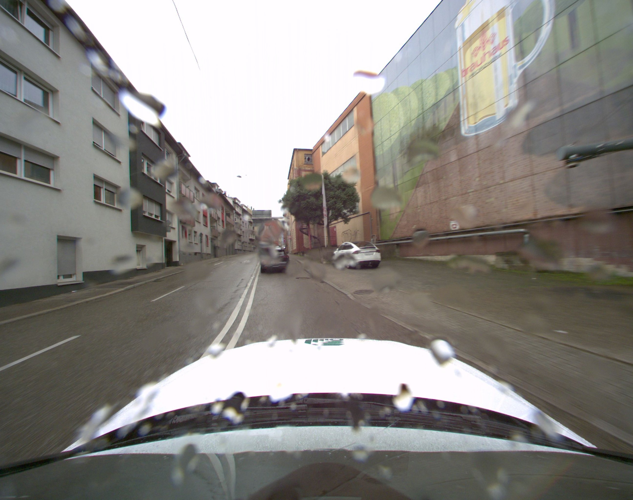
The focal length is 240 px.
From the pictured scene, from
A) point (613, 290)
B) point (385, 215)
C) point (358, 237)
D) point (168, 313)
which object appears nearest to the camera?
point (168, 313)

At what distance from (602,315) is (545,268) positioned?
783cm

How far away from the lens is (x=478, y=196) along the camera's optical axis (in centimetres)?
1456

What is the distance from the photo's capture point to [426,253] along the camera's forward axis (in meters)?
18.1

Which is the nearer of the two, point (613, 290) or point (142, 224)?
point (613, 290)

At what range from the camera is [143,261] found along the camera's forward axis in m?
16.5

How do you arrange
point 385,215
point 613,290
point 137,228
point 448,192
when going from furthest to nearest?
point 385,215
point 448,192
point 137,228
point 613,290

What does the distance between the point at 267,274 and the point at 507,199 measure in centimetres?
1429

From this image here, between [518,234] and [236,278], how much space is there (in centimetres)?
1537

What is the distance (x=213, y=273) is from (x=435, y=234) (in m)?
16.5

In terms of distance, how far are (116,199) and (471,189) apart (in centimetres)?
2154

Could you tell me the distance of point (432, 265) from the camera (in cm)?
1532

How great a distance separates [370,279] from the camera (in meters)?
10.7

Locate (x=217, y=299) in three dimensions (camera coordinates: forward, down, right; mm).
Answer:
(7754, 1650, -3369)

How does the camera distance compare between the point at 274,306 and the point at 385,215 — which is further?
the point at 385,215

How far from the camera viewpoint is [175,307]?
6.79 m

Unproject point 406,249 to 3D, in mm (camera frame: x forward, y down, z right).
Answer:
(19939, 102, 7211)

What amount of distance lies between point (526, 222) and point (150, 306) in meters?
16.8

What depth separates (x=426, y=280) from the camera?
33.2 ft

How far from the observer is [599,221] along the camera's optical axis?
9.85 meters

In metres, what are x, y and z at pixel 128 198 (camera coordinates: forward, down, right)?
(14.61, -3.04, -11.90)

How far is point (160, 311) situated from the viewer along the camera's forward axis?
6.64 m
